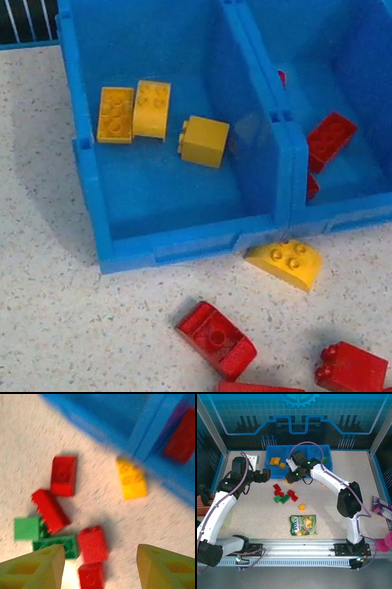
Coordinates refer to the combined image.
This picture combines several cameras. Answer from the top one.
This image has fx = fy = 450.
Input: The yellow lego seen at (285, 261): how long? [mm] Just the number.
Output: 55
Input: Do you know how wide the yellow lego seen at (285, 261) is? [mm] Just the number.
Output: 36
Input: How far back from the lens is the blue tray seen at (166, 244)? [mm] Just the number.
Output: 346
